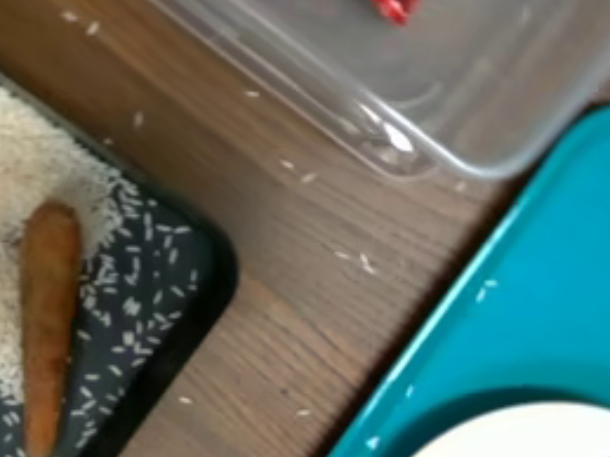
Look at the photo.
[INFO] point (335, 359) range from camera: 36.7 cm
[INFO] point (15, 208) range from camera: 33.4 cm
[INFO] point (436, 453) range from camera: 36.2 cm
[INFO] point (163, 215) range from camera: 34.6 cm
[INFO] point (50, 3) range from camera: 33.3 cm
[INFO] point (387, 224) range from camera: 36.5 cm
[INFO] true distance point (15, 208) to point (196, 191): 8.2 cm
